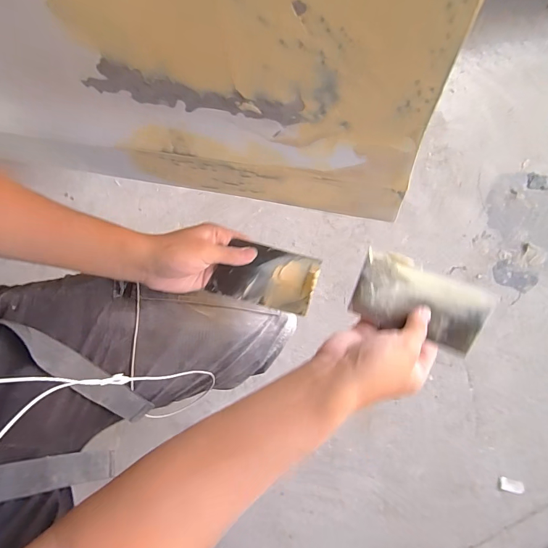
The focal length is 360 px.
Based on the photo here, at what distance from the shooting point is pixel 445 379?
0.70m

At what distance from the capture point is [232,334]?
48.1cm

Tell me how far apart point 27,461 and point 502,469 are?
736mm

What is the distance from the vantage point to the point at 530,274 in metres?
0.77

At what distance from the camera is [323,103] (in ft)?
1.01

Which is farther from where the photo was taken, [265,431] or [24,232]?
[24,232]

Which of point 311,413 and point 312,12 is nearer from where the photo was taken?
point 312,12

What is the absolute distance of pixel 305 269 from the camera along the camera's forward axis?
421mm

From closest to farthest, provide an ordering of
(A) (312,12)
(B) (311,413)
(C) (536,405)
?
(A) (312,12) < (B) (311,413) < (C) (536,405)

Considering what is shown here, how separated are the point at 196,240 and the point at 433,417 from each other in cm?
56.8

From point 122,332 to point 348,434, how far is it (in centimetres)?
46.3

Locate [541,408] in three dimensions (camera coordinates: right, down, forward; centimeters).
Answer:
(50.7, 25.5, 67.5)

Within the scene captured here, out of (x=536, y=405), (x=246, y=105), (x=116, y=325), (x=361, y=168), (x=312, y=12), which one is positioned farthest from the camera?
(x=536, y=405)

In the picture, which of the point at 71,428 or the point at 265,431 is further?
the point at 71,428

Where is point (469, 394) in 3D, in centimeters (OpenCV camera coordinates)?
(37.6, 23.1, 68.7)

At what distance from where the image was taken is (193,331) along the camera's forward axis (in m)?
0.46

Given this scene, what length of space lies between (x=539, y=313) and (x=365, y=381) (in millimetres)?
662

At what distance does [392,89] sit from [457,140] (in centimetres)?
76.3

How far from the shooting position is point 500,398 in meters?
0.68

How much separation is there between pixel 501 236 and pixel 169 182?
726mm

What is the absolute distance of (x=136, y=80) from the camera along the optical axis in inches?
13.14

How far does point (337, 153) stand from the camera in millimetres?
369

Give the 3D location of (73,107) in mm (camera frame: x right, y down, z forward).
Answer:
(-216, -179, 384)
